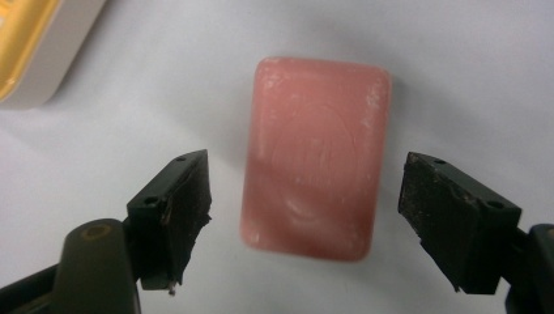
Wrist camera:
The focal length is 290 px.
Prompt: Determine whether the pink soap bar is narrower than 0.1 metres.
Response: yes

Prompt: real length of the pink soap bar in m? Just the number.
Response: 0.074

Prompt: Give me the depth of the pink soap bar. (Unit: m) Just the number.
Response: 0.105

